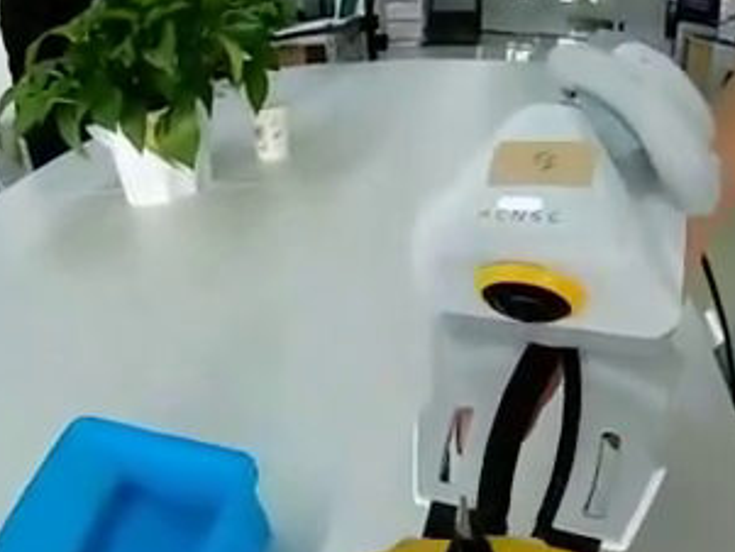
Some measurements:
**Question:** the depth at the potted plant at pixel (150, 59) (mm)?
**Answer:** Approximately 472 millimetres.

**Question:** Is the spot at (477, 409) farther from the camera than the spot at (162, 335)? True or false?
**Answer:** False.

**Question:** Is the spot at (421, 457) less than 80 millimetres out from the lens? True or false?
**Answer:** False.

**Question:** So how far away from us is the spot at (59, 497) in this picture (mm)?
**Answer:** Approximately 223 millimetres.

**Question:** Which is further off, the spot at (687, 462) or the spot at (577, 147)?
**Answer:** The spot at (687, 462).

**Question:** Would you say the spot at (186, 23) lies more than 1000 millimetres from where the camera is? True or false?
**Answer:** False.

**Question:** how far is the potted plant at pixel (150, 59) from the spot at (421, 457) in real life
[mm]
**Answer:** Approximately 486 millimetres.

